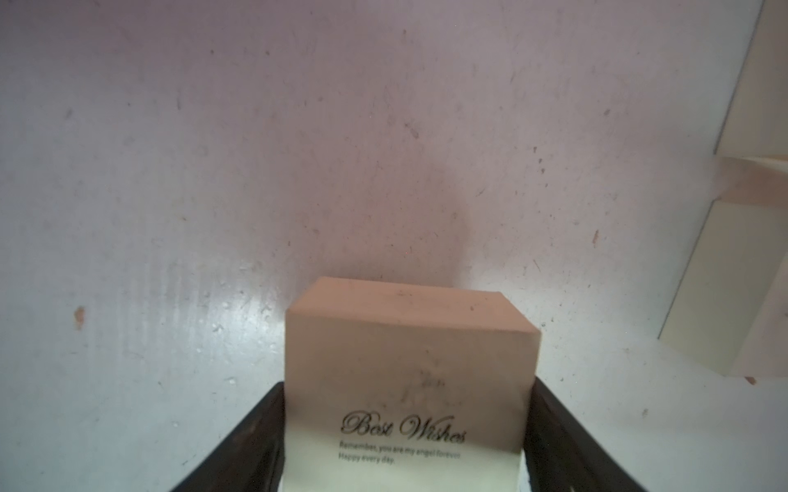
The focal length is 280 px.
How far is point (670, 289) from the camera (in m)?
0.18
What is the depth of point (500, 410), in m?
0.09
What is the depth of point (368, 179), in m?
0.12
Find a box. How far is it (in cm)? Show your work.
Pixel: (411, 363)
Edge pixels: (285, 384), (531, 388)
Span in the image = sqrt((531 - 285)^2 + (388 - 384)^2) = 246 px
Actual span ≈ 7.6 cm
Distance = focal length * actual span / span in the image = 280 * 7.6 / 246 = 8.7 cm
